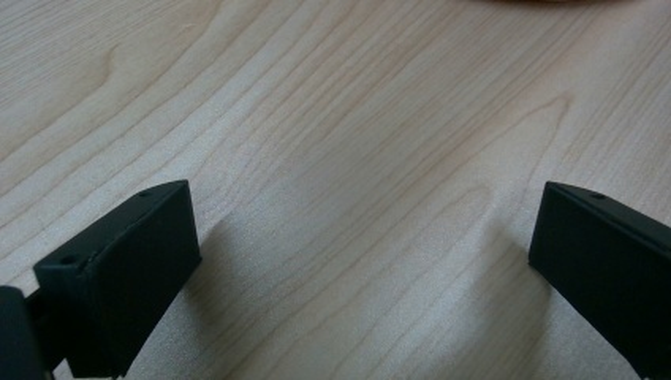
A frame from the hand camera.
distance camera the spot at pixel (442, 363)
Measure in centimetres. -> about 9.8 cm
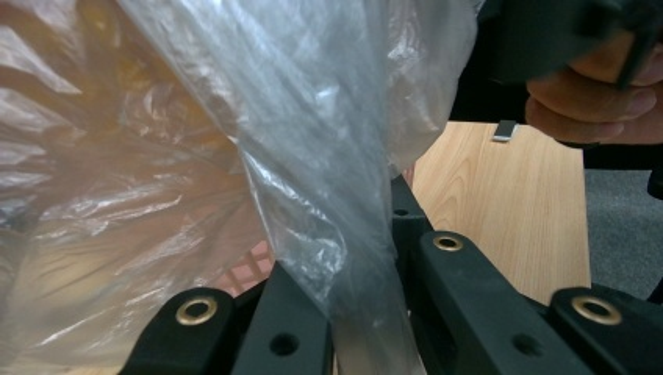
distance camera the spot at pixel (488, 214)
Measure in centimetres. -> about 34.1 cm
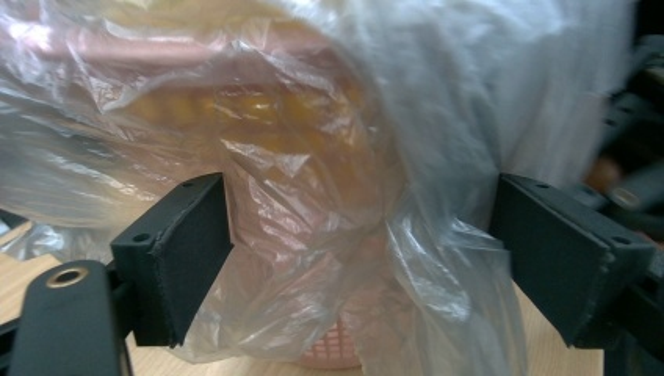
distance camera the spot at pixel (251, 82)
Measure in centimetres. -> about 8.9 cm
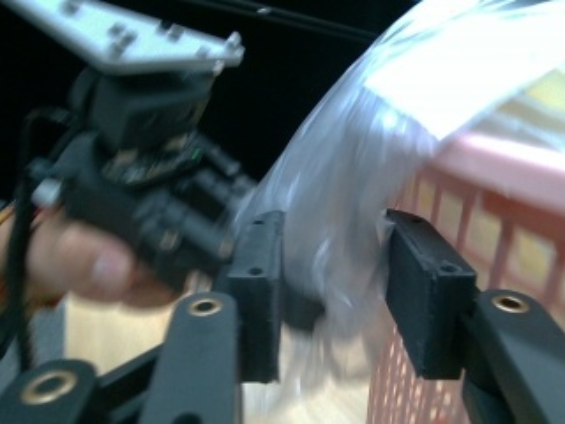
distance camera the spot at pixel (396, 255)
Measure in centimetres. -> about 9.0 cm
